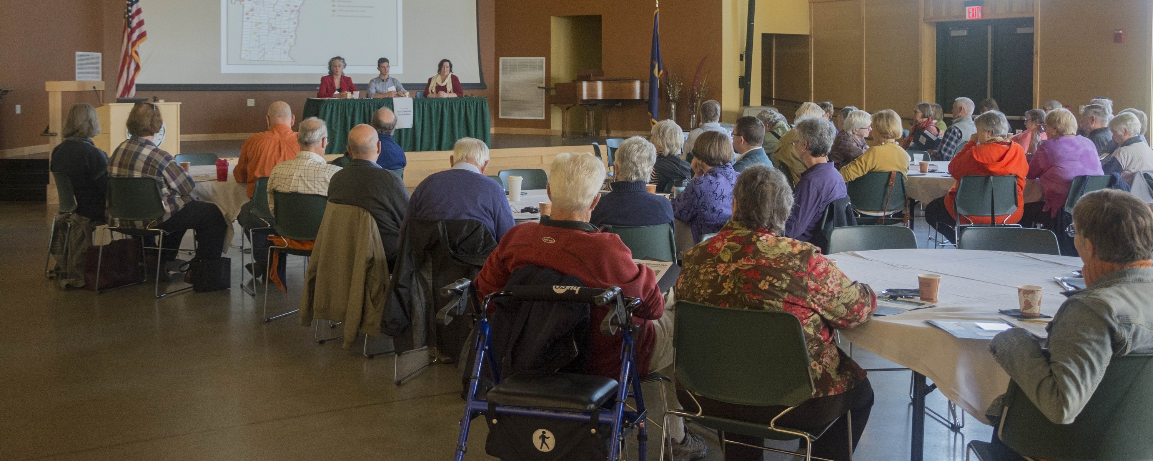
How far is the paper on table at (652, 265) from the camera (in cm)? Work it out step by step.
Edges: (632, 260), (673, 263)
Real span: about 15.5 cm
Apparent span = sqrt((673 - 632)^2 + (263 - 260)^2) = 41 px
Focal length: about 900 px
Depth = focal length * real span / apparent span = 900 * 15.5 / 41 = 340.2 cm
